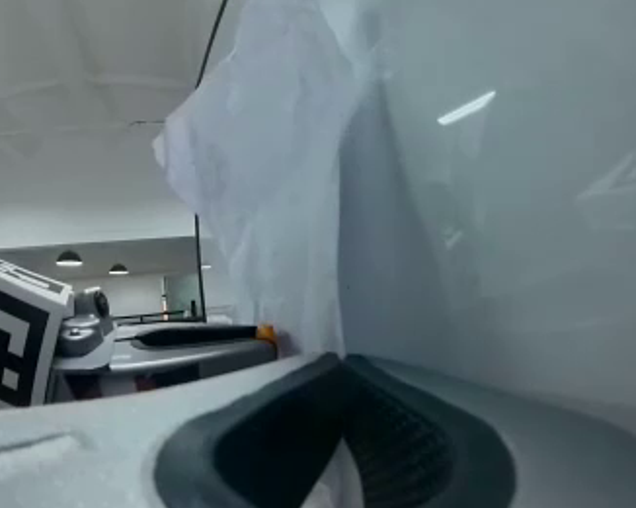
- Of the spot at pixel (x=463, y=272) and the spot at pixel (x=82, y=340), which sits deeper in the scene?
= spot at pixel (x=82, y=340)
- How far does the camera sit from the spot at pixel (x=102, y=59) in centimeters? Number only.
= 249.8
- Work out how far the spot at pixel (x=188, y=223) is from the camera's viewpoint. Report lengths in centimeters. Number only.
= 420.0
- The spot at pixel (x=517, y=172) and the spot at pixel (x=168, y=352): which is further from the camera?
= spot at pixel (x=168, y=352)
- What's the as-the-crow-flies distance from the spot at pixel (x=82, y=340) to the spot at pixel (x=457, y=305) in centimeters? Number only.
= 19.4
- Camera distance of the spot at pixel (x=457, y=305) in centimeters? Number only.
= 9.8
